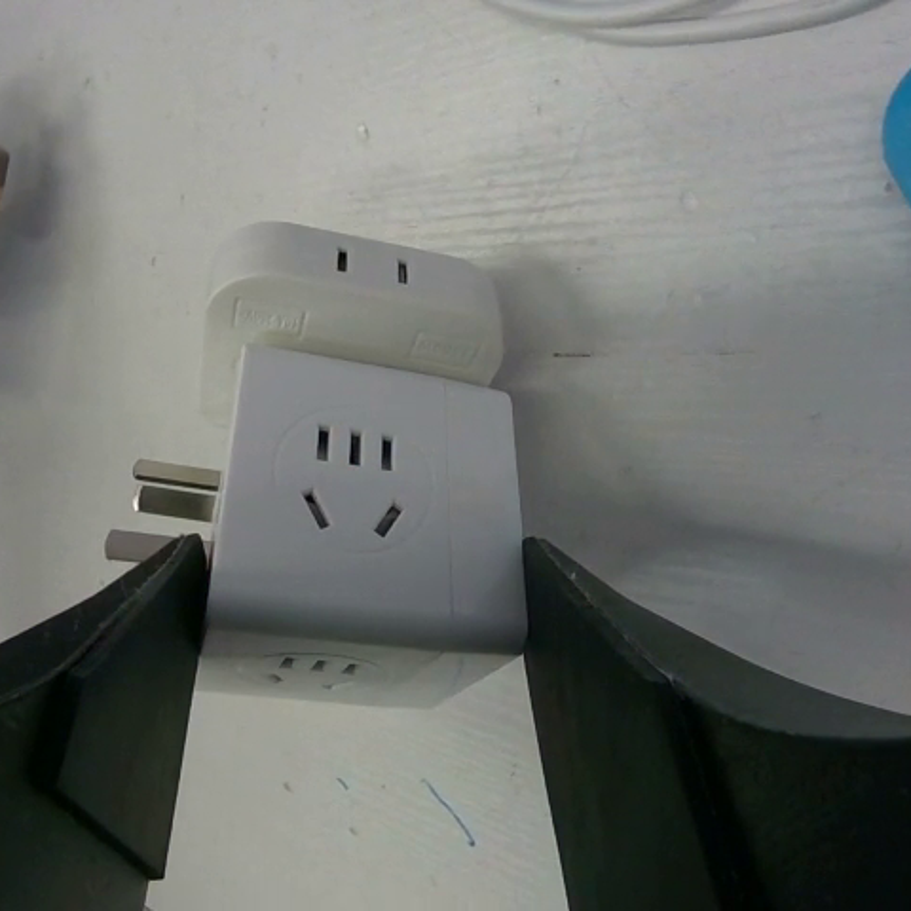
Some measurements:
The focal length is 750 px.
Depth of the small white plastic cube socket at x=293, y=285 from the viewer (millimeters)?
143 mm

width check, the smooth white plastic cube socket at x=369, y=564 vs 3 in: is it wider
No

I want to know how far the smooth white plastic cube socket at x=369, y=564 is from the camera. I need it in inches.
5 in

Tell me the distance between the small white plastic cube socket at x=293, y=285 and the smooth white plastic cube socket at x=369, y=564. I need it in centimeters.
6 cm

